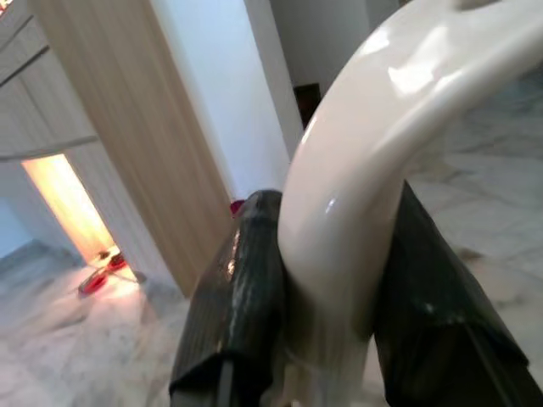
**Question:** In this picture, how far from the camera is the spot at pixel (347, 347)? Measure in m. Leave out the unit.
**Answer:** 0.072

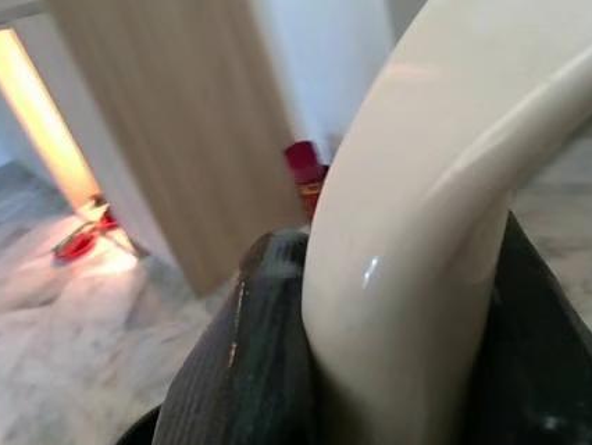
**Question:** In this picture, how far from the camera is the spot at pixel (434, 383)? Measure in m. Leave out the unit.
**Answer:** 0.060

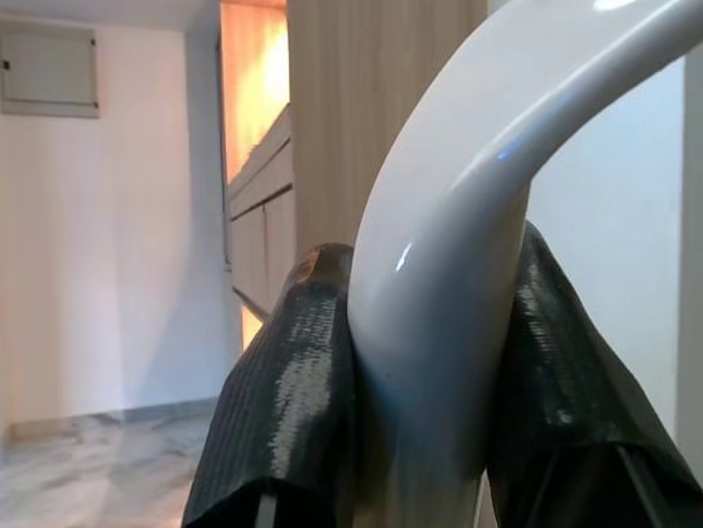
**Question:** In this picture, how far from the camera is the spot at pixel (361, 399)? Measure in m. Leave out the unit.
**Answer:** 0.066

